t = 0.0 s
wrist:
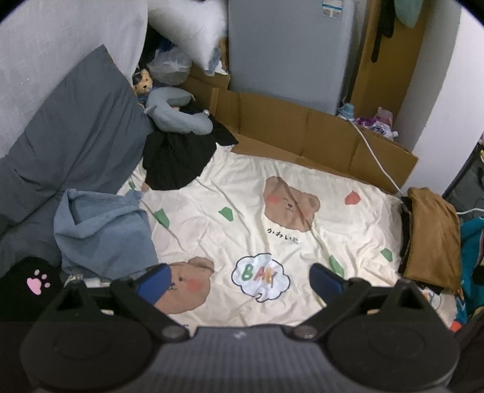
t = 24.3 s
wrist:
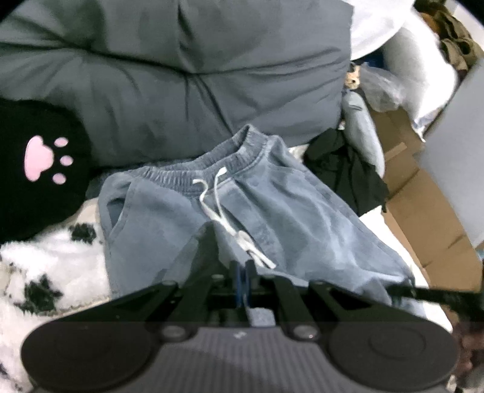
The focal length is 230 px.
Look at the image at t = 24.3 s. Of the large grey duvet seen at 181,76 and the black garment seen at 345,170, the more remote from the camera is the black garment.
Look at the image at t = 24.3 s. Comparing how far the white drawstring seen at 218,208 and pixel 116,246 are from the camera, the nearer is pixel 116,246.
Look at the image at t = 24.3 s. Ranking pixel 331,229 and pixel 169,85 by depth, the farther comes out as pixel 331,229.
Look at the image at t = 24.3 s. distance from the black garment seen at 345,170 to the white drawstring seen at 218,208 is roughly thirty-two centimetres
